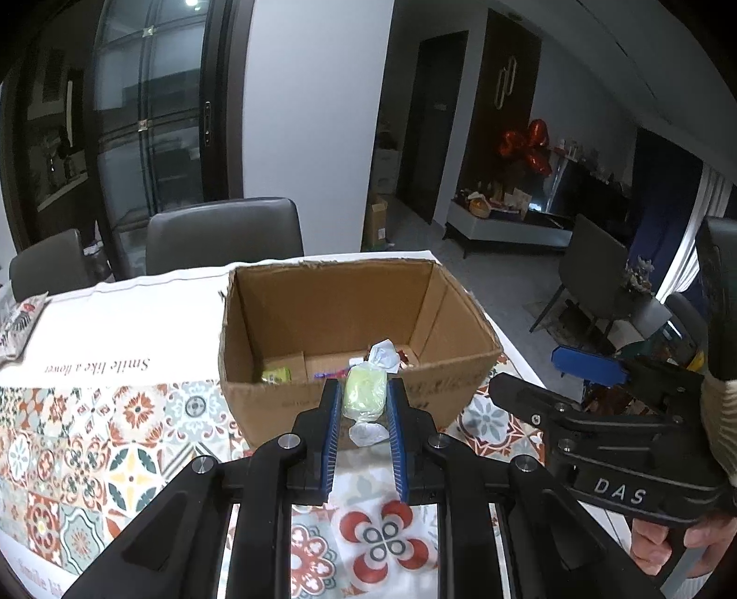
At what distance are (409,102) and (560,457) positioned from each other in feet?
12.175

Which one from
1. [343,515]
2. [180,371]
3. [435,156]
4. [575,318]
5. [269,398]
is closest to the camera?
[269,398]

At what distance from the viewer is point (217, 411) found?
11.71 inches

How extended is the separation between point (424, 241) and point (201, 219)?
7.062ft

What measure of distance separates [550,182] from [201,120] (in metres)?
3.115

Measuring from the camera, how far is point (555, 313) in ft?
6.040

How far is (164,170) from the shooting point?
101.4 centimetres

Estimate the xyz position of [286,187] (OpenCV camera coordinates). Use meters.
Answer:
(-0.371, -0.515, 1.208)

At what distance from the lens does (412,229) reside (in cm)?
267.9

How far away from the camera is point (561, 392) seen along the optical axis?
126.7 centimetres

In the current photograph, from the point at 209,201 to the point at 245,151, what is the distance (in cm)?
31.8

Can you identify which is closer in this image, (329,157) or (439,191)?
(329,157)

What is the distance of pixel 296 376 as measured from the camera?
0.341 m

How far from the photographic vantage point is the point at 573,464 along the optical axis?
0.068 metres

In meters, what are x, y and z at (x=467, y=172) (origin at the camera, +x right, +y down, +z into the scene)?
(0.874, -1.129, 2.254)

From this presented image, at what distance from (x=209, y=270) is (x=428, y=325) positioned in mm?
444

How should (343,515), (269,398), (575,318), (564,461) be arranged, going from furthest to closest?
(575,318) > (343,515) > (269,398) > (564,461)

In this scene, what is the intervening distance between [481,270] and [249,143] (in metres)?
1.908

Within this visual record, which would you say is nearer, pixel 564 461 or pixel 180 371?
pixel 564 461

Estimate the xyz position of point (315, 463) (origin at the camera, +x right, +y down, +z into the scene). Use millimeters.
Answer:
(-15, 46, 71)

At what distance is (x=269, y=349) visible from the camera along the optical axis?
0.351m

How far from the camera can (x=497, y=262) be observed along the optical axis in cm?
238.7

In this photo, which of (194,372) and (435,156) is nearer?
(194,372)
